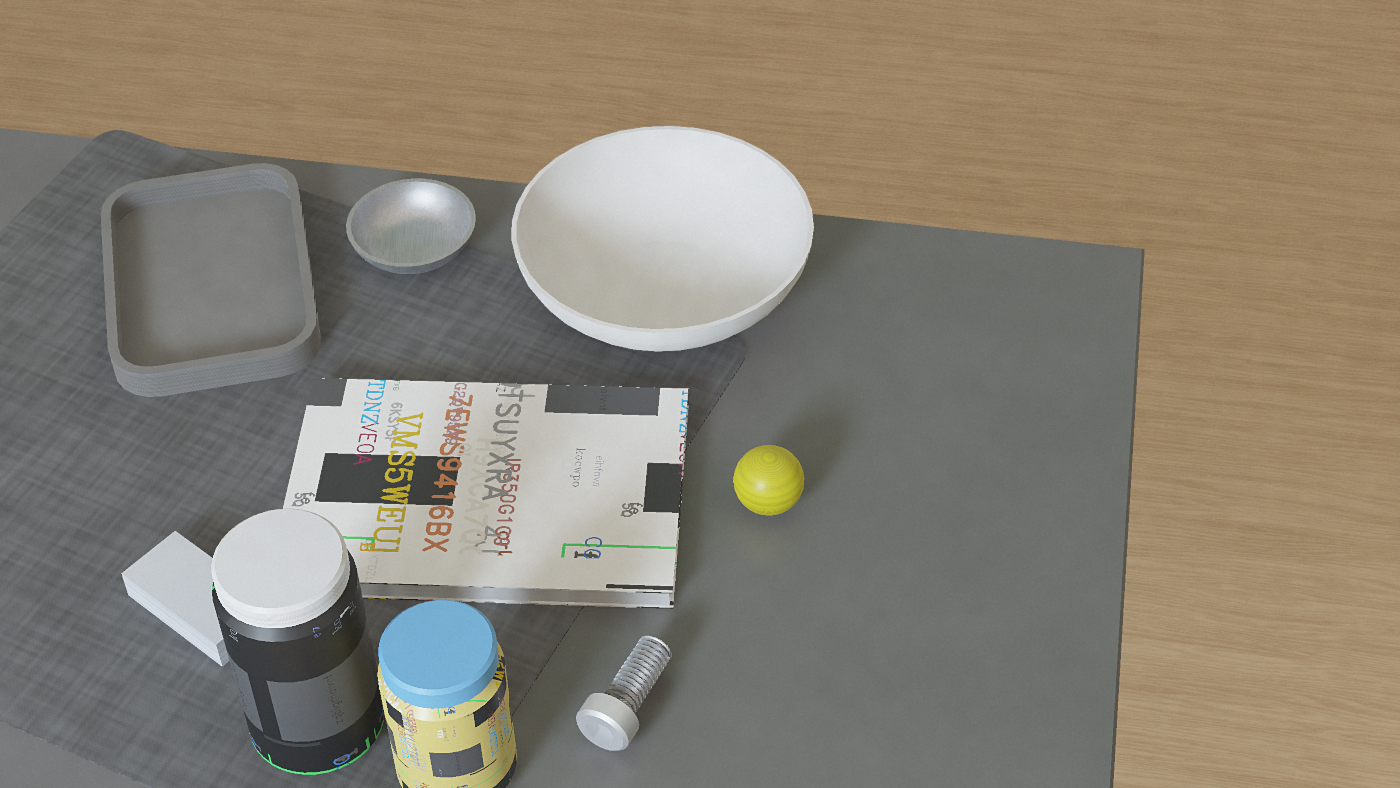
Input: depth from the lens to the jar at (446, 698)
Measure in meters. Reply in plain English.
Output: Somewhere near 1.09m.
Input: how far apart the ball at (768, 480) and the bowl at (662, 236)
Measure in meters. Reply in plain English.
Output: Looks like 0.24m.
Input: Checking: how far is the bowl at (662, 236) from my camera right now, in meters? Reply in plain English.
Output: It's about 1.44m away.
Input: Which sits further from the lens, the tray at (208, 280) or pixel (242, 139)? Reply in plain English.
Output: Farther: pixel (242, 139)
